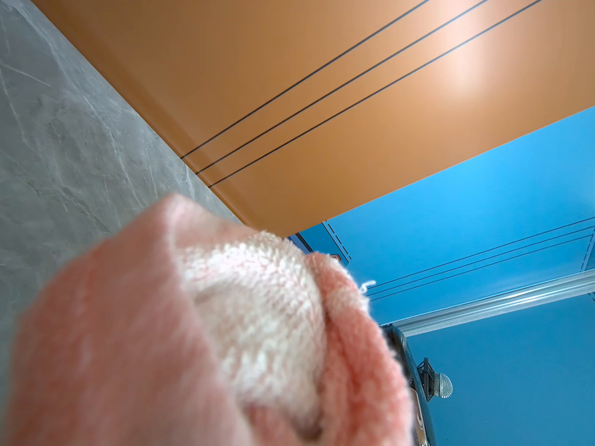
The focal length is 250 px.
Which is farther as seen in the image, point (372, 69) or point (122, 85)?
point (122, 85)

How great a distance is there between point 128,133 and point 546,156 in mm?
738

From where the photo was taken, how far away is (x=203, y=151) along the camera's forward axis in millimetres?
477

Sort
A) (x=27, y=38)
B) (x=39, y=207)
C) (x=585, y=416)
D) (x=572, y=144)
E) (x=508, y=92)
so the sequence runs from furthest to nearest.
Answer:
(x=585, y=416) → (x=572, y=144) → (x=508, y=92) → (x=27, y=38) → (x=39, y=207)

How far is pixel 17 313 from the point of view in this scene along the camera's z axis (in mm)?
220

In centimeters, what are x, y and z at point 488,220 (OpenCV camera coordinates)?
(45.9, -0.7, 57.4)

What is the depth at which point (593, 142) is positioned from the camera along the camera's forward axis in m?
0.44

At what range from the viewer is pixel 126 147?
14.45 inches

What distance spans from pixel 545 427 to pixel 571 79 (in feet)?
2.53

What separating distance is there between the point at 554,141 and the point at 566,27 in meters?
0.19

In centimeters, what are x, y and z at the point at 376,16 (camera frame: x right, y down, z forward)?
(10.9, -26.3, 33.0)

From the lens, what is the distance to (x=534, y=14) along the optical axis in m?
0.32

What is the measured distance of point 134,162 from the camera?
37.1 centimetres

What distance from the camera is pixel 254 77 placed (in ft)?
1.27

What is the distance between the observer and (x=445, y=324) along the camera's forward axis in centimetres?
85.1

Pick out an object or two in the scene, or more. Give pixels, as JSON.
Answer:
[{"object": "pink towel", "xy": [200, 332]}]

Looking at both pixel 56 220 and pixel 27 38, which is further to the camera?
pixel 27 38

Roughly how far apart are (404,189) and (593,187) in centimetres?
40.7
